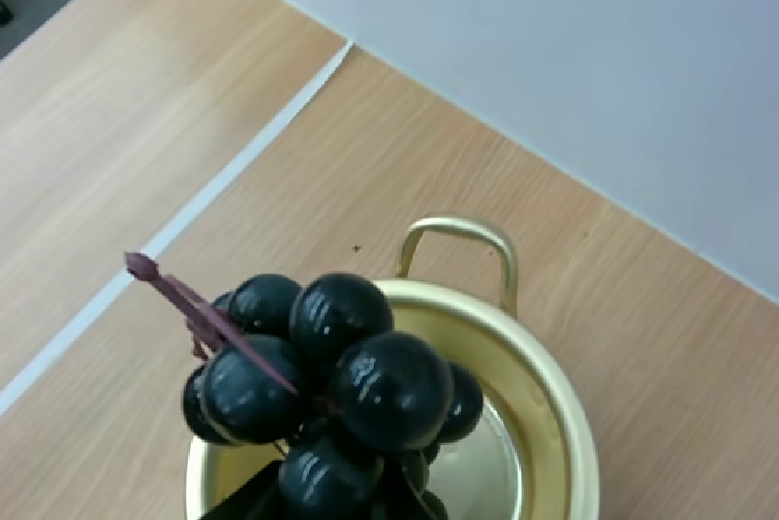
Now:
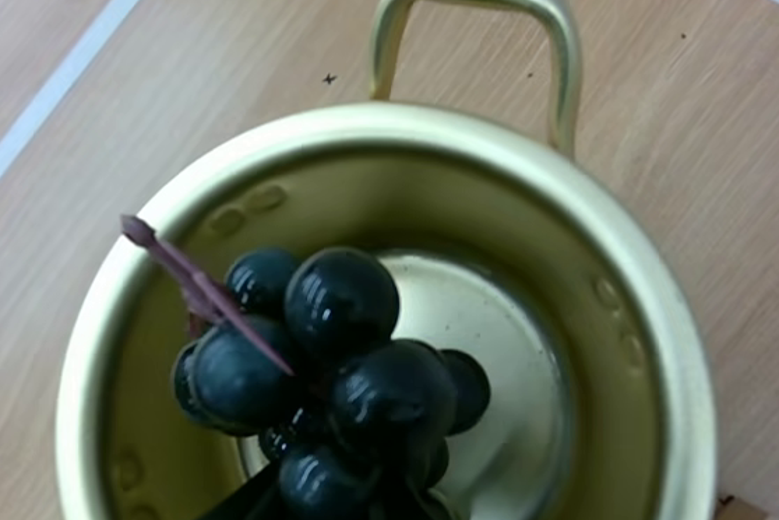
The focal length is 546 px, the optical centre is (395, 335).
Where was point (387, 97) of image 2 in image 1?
[405, 276]
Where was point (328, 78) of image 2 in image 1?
[356, 248]
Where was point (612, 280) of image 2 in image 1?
[539, 385]
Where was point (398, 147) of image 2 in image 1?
[413, 305]
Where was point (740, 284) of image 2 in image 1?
[629, 392]
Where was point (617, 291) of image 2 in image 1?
[543, 392]
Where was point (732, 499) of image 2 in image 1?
out of view
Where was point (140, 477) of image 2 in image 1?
hidden
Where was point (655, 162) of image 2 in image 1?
[572, 312]
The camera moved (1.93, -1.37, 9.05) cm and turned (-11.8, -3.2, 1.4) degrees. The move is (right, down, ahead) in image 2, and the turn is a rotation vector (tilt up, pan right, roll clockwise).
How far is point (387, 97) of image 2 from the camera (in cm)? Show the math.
In image 1: (405, 276)
Lens distortion: small
Without the rotation = (405, 276) rotated by (11.8, 3.2, -1.4) degrees = (434, 157)
Disparity in y = 157 − 97 = 60 px
Pixels from centre = 157 − 335 = -178 px
Depth = (focal length × move down − pixels from centre × move ahead) / disparity = (546 × (-1.37) − (-178) × 9.05) / 60 = (-748.02 − (-1610.9)) / 60 = 862.88 / 60 = 14.4 cm
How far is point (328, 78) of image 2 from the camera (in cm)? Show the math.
In image 1: (356, 248)
Lens distortion: small
Without the rotation = (356, 248) rotated by (11.8, 3.2, -1.4) degrees = (382, 128)
Disparity in x = 382 − 328 = 54 px
Pixels from centre = 382 − 395 = -13 px
Depth = (focal length × move right − pixels from centre × move ahead) / disparity = (546 × 1.93 − (-13) × 9.05) / 54 = (1053.78 − (-117.65)) / 54 = 1171.43 / 54 = 21.7 cm
